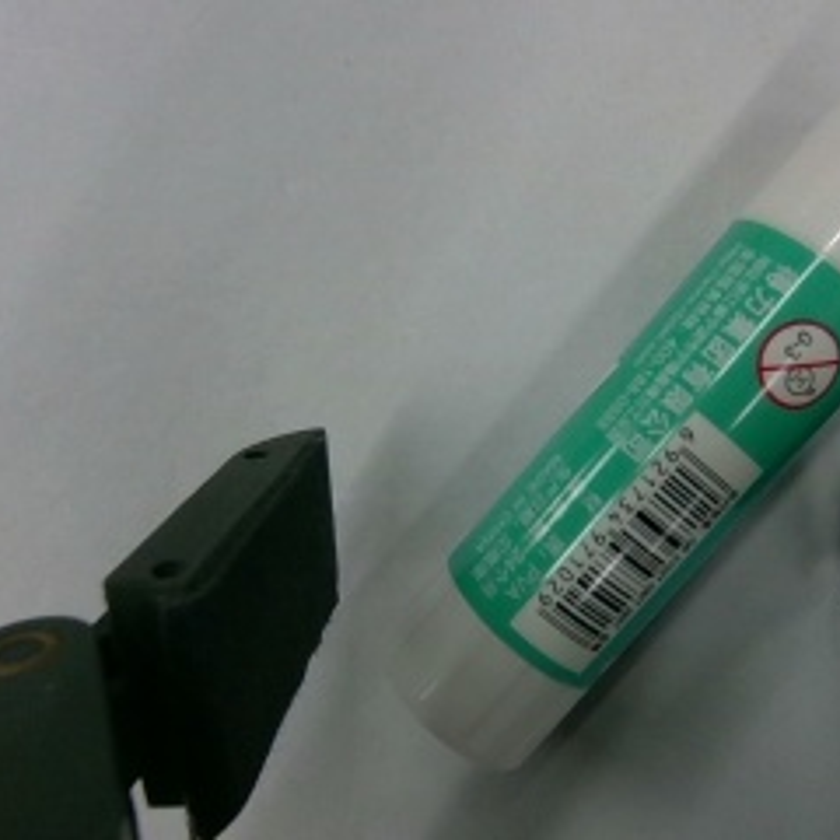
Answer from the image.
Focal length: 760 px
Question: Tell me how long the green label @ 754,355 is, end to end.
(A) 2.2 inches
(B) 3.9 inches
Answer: (A)

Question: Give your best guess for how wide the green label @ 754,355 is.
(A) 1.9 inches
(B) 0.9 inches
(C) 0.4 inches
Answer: (B)

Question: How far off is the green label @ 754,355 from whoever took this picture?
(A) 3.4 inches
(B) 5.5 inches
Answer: (A)

